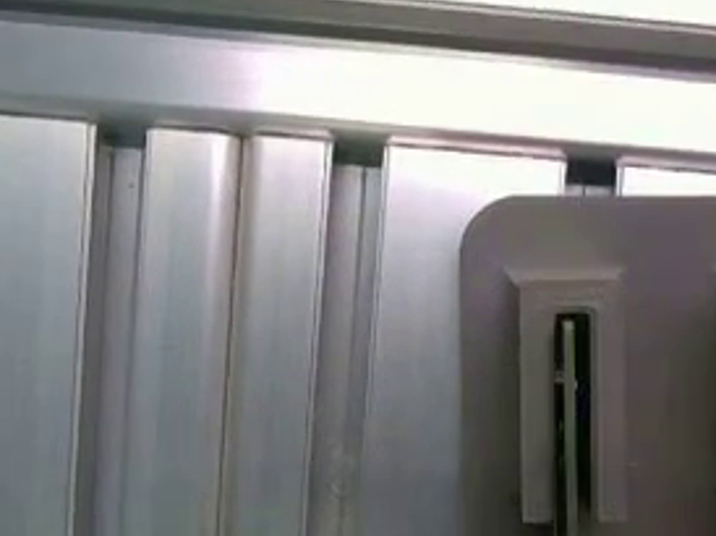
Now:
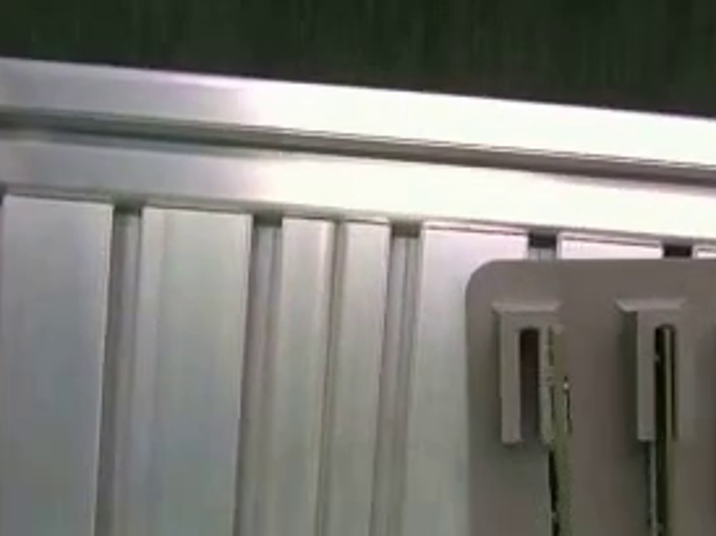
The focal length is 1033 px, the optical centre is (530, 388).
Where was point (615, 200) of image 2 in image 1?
[712, 100]
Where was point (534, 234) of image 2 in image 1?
[576, 157]
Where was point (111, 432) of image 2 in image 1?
out of view
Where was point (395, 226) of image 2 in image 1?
[342, 143]
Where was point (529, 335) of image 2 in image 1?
[570, 322]
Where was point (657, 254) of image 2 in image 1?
out of view
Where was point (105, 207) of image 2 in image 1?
out of view
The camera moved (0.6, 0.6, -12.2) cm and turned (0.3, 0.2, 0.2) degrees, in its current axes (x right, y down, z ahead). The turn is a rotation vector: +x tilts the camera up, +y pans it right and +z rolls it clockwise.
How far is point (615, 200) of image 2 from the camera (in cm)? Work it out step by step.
In image 1: (712, 100)
Lens distortion: small
Corrected for the turn = (712, 100) rotated by (-0.3, -0.2, -0.2) degrees = (707, 105)
Disparity in y = 105 - 200 = -95 px
Pixels from centre = 105 - 388 = -283 px
Depth = (focal length × move down - pixels from centre × move ahead) / disparity = (1033 × 0.6 - (-283) × (-12.2)) / (-95) = (619.8 - 3452.6) / (-95) = -2832.8 / (-95) = 29.8 cm
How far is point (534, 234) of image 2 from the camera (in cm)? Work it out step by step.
In image 1: (576, 157)
Lens distortion: small
Corrected for the turn = (576, 157) rotated by (-0.3, -0.2, -0.2) degrees = (572, 163)
Disparity in y = 163 - 234 = -71 px
Pixels from centre = 163 - 388 = -225 px
Depth = (focal length × move down - pixels from centre × move ahead) / disparity = (1033 × 0.6 - (-225) × (-12.2)) / (-71) = (619.8 - 2745) / (-71) = -2125.2 / (-71) = 29.9 cm
